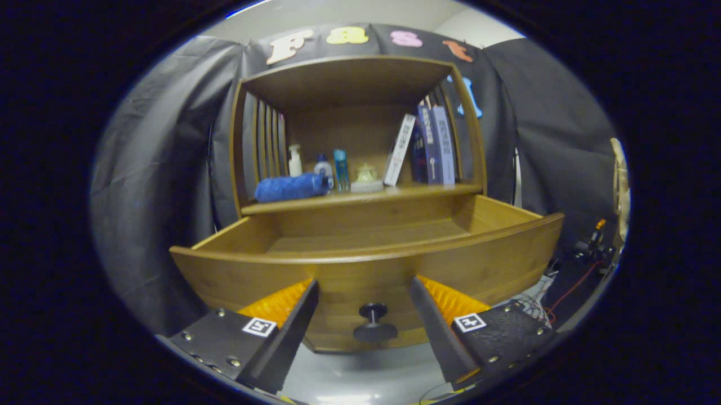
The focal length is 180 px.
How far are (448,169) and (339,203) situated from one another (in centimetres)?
31.0

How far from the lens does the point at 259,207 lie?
0.346 m

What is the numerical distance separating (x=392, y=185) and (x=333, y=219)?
20.1 cm

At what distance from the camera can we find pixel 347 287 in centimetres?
14.8

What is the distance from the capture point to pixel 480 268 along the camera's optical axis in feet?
0.492

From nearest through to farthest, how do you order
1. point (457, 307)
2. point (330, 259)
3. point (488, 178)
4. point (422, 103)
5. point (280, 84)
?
1. point (457, 307)
2. point (330, 259)
3. point (280, 84)
4. point (422, 103)
5. point (488, 178)

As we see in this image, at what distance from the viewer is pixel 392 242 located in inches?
15.36

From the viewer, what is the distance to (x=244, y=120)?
573mm

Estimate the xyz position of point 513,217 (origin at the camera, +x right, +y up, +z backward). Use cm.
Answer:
(24.9, -1.4, -23.2)

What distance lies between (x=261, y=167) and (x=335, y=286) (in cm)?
46.7

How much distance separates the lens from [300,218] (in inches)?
18.42

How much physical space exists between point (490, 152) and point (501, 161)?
10.8 cm

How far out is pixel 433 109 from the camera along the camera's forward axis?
0.407 m

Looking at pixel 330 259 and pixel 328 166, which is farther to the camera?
pixel 328 166

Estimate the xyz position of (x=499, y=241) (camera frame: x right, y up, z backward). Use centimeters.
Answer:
(13.3, -3.6, -14.4)

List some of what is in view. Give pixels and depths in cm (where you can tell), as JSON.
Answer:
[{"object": "drawer", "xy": [366, 264], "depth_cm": 14.2}, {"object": "round knob", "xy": [374, 322]}, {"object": "countertop", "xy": [372, 197], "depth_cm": 34.8}, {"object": "blue towel roll", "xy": [292, 187], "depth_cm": 38.8}]

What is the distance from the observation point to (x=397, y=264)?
14.3cm

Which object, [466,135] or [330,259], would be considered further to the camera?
[466,135]
